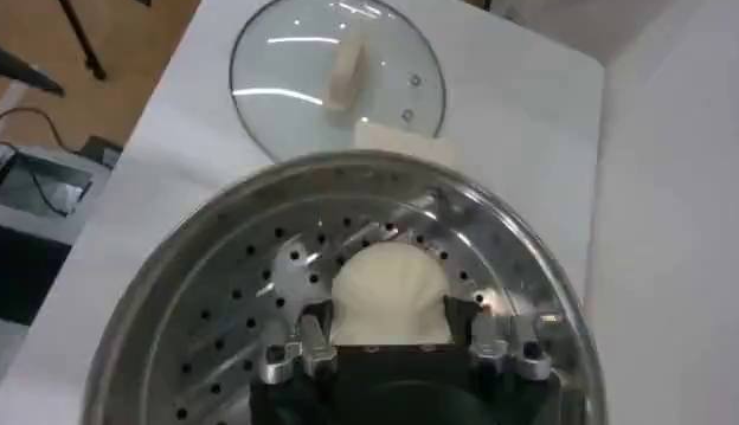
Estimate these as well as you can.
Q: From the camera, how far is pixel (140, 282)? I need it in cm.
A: About 20.1 cm
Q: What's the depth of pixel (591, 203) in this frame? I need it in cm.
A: About 54.4 cm
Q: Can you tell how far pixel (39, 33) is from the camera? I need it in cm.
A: About 115.7 cm
